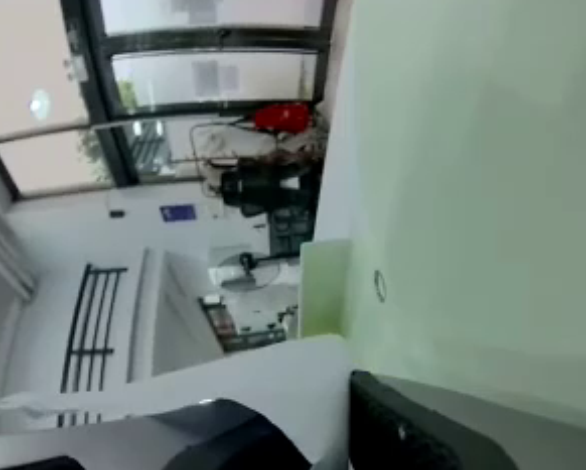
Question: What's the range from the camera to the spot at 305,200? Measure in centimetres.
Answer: The depth is 260.9 centimetres.

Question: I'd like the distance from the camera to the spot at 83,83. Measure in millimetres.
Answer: Somewhere near 2789 millimetres.

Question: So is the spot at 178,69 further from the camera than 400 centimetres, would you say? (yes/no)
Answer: no

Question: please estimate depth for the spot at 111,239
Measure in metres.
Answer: I'd estimate 4.109 metres.

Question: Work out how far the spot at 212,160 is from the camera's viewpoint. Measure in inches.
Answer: Its depth is about 122.6 inches.

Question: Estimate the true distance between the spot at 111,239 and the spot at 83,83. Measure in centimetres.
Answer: 209.6 centimetres

